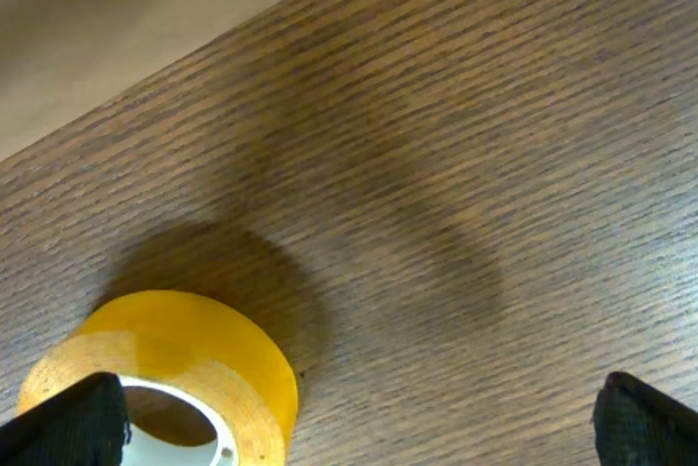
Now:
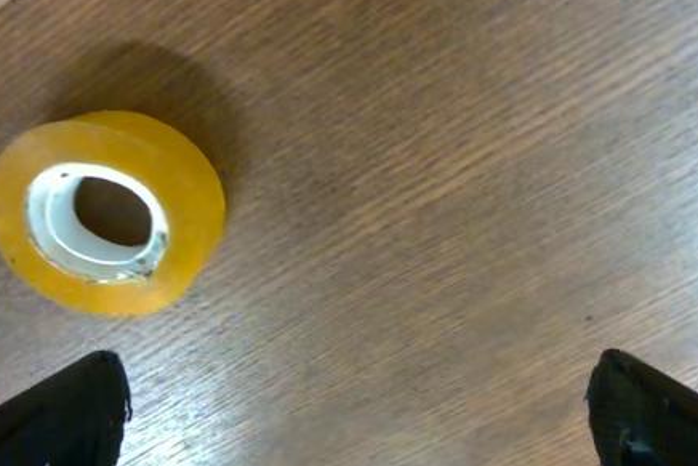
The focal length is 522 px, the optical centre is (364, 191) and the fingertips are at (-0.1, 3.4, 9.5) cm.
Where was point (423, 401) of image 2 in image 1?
out of view
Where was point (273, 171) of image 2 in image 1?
[362, 380]
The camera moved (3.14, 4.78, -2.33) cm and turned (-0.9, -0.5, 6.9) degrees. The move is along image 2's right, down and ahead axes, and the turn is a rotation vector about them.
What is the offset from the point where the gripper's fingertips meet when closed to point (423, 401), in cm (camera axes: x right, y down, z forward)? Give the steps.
Same point in image 1: out of view, so can't triangulate
Estimated depth: about 16.7 cm
Right of the camera = (x - centre x) * depth / focal length = (423 - 364) * 16.7 / 522 = 1.9 cm
Down from the camera = (y - centre y) * depth / focal length = (401 - 191) * 16.7 / 522 = 6.7 cm
From the fingertips = (right, down, depth) - fingertips = (1.9, 6.7, 16.7) - (-0.1, 3.4, 9.5) = (2.0, 3.3, 7.2) cm
Between the fingers? no
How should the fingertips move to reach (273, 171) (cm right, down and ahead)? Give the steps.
Same point in image 1: (362, 380)
Lens distortion: small
Without the rotation = (362, 380) rotated by (0.9, 0.5, -6.9) degrees = (389, 369)
Shift in y = 369 - 171 = 198 px
Pixels from centre = 369 - 191 = 178 px
Depth = (focal length * move down - pixels from centre * move ahead) / shift = (522 * 4.78 - 178 * (-2.33)) / 198 = (2495.16 - (-414.74)) / 198 = 2909.9 / 198 = 14.7 cm
Right of the camera = (x - centre x) * depth / focal length = (273 - 364) * 14.7 / 522 = -2.6 cm
Down from the camera = (y - centre y) * depth / focal length = (171 - 191) * 14.7 / 522 = -0.6 cm
From the fingertips = (right, down, depth) - fingertips = (-2.6, -0.6, 14.7) - (-0.1, 3.4, 9.5) = (-2.5, -4.0, 5.2) cm
Between the fingers? no
